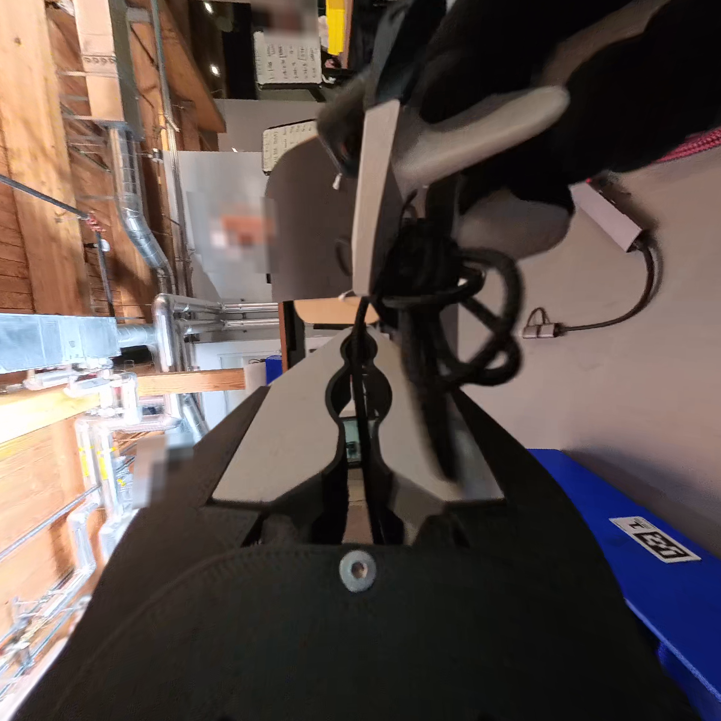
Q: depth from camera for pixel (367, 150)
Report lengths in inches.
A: 3.9 in.
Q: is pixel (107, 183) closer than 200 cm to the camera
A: No.
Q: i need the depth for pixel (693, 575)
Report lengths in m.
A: 0.192 m.
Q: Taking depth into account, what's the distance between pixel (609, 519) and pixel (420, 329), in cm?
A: 26.9 cm.
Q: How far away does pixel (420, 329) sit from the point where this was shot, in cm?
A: 8.6 cm.
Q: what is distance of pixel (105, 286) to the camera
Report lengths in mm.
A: 2738 mm.
